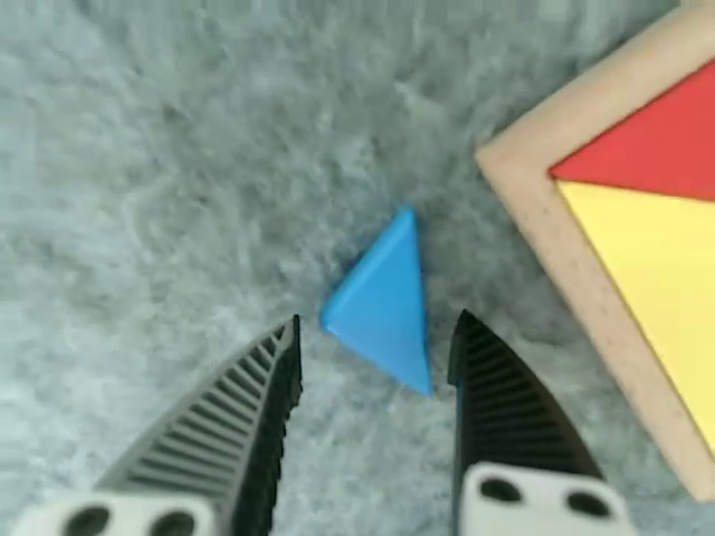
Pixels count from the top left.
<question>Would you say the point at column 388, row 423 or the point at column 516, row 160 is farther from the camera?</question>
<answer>The point at column 388, row 423.</answer>
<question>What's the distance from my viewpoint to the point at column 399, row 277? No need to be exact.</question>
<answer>About 11 cm.</answer>
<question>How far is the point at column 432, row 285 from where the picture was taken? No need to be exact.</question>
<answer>About 12 cm.</answer>
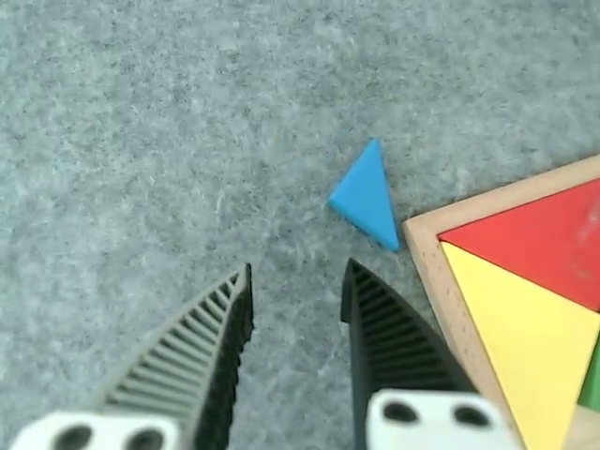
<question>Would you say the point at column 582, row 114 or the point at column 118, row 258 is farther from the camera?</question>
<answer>The point at column 582, row 114.</answer>
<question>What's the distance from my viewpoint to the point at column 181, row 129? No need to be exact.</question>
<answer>About 17 cm.</answer>
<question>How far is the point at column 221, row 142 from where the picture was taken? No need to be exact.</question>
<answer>About 17 cm.</answer>
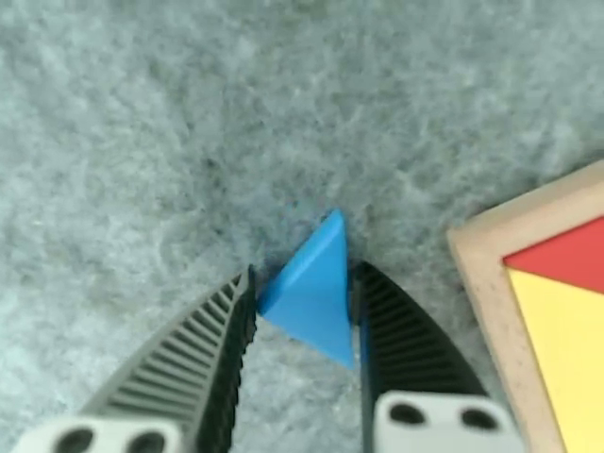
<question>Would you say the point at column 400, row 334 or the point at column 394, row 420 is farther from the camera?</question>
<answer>The point at column 400, row 334.</answer>
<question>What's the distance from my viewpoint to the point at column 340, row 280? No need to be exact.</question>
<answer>About 11 cm.</answer>
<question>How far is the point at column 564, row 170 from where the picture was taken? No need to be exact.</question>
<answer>About 11 cm.</answer>
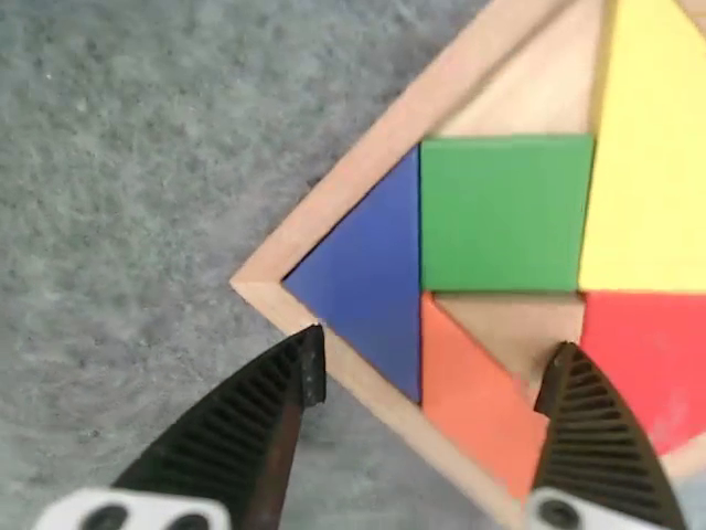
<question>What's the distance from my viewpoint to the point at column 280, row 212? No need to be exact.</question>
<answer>About 13 cm.</answer>
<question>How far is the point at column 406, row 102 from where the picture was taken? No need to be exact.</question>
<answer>About 12 cm.</answer>
